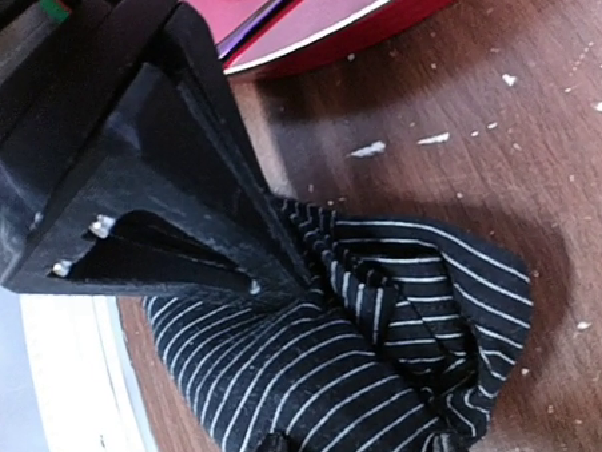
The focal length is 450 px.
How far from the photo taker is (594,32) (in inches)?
4.08

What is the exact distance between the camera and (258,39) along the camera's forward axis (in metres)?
0.182

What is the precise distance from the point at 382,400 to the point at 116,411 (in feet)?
0.591

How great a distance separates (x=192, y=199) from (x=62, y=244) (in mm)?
31

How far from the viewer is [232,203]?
0.095 meters

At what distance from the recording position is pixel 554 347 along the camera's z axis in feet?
0.342

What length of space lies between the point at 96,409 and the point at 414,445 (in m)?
0.211

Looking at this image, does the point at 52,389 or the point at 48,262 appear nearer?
the point at 48,262

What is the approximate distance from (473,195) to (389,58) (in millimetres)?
56

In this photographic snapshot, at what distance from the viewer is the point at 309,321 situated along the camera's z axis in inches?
4.75

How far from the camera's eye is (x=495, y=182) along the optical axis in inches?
4.69

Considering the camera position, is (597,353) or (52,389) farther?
(52,389)

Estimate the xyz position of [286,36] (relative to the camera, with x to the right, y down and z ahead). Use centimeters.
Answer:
(-0.7, -7.6, 17.3)

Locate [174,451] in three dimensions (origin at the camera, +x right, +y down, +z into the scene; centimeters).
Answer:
(-6.1, 10.4, 19.0)

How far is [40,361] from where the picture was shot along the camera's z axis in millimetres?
285

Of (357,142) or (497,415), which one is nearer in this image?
(497,415)

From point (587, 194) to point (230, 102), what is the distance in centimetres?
9.4

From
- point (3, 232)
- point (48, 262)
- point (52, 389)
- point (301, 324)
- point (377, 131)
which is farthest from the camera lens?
point (52, 389)

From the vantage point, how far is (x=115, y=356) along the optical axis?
22.3cm

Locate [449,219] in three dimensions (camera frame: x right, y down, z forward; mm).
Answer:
(43, -2, 126)

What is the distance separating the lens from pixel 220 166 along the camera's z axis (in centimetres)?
9.3

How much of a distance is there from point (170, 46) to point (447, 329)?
3.74 inches

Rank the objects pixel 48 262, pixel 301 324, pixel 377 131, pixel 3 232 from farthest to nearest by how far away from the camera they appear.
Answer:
pixel 377 131, pixel 301 324, pixel 48 262, pixel 3 232
